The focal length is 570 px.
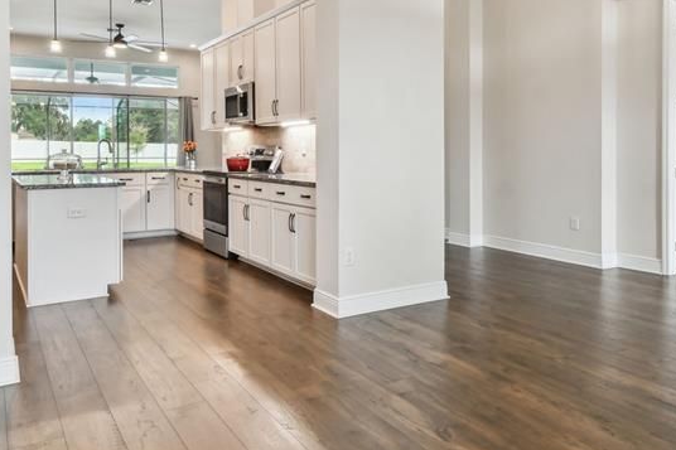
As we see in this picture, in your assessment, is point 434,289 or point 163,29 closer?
point 434,289

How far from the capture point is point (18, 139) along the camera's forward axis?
1009 centimetres

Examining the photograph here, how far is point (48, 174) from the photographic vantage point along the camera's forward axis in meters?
6.34

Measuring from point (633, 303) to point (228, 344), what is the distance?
281 cm

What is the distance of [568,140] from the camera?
5.33 meters

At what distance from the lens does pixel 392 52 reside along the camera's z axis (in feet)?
12.7

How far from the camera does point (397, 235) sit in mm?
4075

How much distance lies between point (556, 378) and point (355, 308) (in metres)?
1.46

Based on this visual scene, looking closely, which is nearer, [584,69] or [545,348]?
[545,348]

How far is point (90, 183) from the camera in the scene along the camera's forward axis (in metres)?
4.46

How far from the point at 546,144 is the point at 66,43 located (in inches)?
354

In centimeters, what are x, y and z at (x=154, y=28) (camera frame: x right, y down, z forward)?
(-325, -352, 986)

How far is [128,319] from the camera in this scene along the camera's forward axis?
156 inches

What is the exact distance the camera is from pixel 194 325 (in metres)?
3.77

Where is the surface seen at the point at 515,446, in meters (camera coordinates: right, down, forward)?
(0.66, 0.80, 2.21)

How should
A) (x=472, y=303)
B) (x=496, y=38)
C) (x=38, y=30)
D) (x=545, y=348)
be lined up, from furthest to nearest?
(x=38, y=30) > (x=496, y=38) > (x=472, y=303) > (x=545, y=348)

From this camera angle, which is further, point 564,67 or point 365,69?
point 564,67

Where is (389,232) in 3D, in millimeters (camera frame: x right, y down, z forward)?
(365, 32, 4036)

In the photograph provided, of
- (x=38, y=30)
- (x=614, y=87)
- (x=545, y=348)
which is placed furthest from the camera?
(x=38, y=30)

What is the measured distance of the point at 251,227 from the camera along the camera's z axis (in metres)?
5.32

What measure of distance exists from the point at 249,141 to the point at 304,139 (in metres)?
1.25

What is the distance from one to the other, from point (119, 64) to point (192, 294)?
7.92 m

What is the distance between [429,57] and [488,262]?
2.32 m
